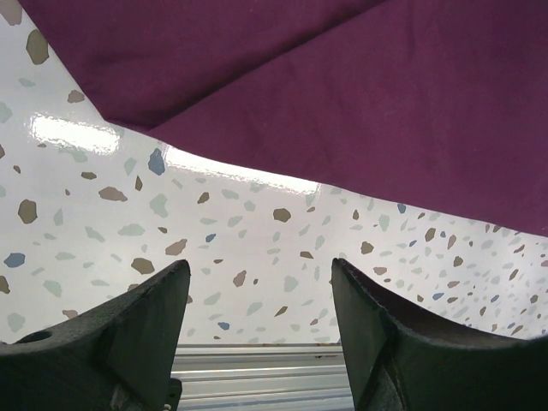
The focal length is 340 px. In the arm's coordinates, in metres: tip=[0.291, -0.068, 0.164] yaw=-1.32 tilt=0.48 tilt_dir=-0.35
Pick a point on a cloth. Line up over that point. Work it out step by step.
Cloth: at (409, 102)
Where the gripper would land: (216, 162)
Gap right in the image ≈ 0.178 m
Gap up in the image ≈ 0.043 m
Image right, in the arm's axes = (cos(yaw), sin(yaw)) = (cos(-1.32), sin(-1.32)) = (0.248, -0.969)
Image up, in the arm's axes = (-sin(yaw), cos(yaw)) = (0.969, 0.248)
Move = gap right * image right + gap up * image up = 0.178 * (0.248, -0.969) + 0.043 * (0.969, 0.248) = (0.086, -0.162) m
Target = tip + move = (0.291, -0.068) + (0.086, -0.162) = (0.377, -0.230) m
Length of the move = sqrt(0.086^2 + (-0.162)^2) = 0.183 m
Lined up before moving (within 0.02 m)? 0.183 >= 0.02, so no
